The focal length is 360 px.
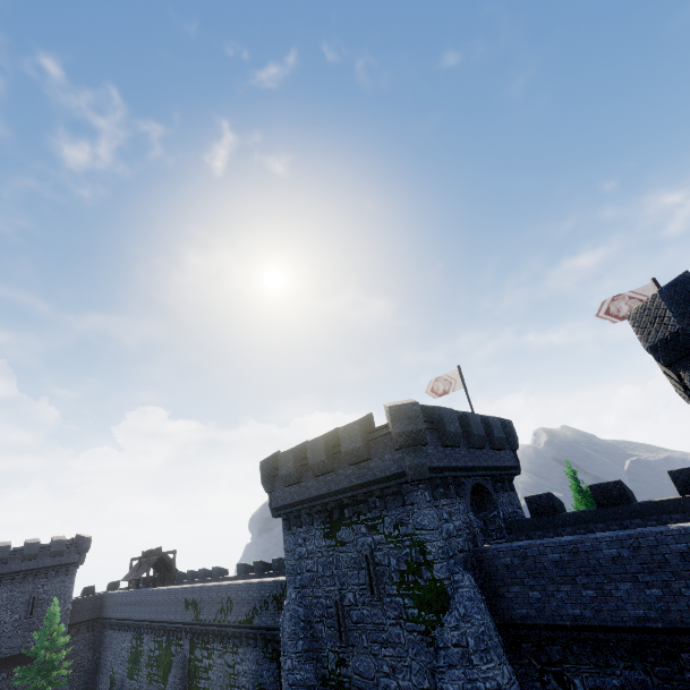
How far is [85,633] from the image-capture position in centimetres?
4409

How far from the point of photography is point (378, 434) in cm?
1632

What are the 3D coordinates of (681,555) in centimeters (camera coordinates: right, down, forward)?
(1039, 657, 1116)

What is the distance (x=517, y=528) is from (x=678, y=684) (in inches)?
281

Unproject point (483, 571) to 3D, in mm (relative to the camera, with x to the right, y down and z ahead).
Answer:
(5773, 9553, 15055)

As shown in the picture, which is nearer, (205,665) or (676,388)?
(676,388)

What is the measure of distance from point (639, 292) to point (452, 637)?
18003mm

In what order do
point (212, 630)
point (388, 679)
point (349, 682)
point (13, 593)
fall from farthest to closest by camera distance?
point (13, 593), point (212, 630), point (349, 682), point (388, 679)

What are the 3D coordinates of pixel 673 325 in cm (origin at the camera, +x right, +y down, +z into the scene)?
(874, -45, 969)

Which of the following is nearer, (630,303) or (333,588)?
(333,588)

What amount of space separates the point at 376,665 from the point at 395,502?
6.30m

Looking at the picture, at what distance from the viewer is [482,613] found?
1299 centimetres

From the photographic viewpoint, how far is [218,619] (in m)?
27.2

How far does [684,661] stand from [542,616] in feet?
12.7

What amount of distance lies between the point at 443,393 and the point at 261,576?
22471 mm

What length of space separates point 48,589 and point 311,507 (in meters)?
44.6

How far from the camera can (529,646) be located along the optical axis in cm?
1375

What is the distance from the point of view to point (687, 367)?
9.83 meters

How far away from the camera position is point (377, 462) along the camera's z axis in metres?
16.1

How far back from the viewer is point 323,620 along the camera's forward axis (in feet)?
55.4

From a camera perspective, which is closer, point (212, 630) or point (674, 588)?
point (674, 588)

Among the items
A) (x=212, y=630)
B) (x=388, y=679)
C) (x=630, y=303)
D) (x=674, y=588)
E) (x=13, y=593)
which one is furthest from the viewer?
(x=13, y=593)

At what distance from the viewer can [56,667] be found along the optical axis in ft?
110
